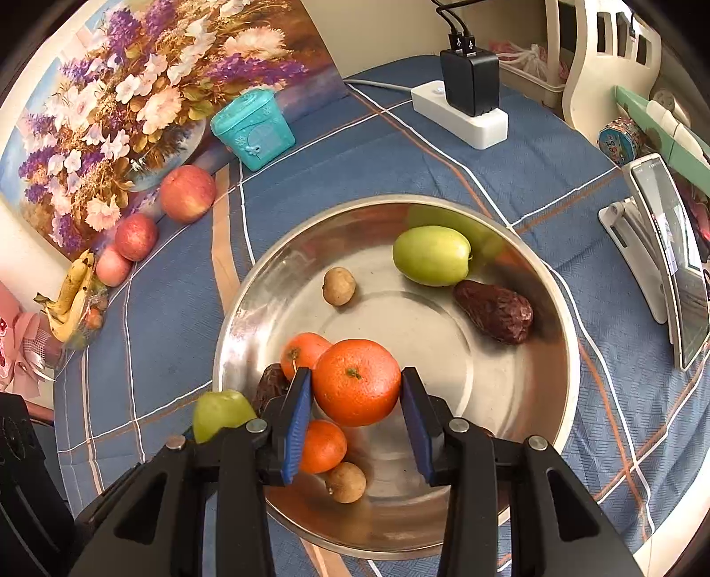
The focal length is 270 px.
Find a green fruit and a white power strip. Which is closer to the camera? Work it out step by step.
Green fruit: at (431, 261), depth ≈ 15.6 cm
White power strip: at (462, 116), depth ≈ 20.1 cm
Comparison: 15.6 < 20.1
Closer: green fruit
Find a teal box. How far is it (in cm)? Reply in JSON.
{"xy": [252, 129], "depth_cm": 25.2}
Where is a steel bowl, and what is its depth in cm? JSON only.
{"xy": [524, 400], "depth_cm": 13.5}
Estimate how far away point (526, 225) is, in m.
0.174
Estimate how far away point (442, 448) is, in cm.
6.9
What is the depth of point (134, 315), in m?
0.288
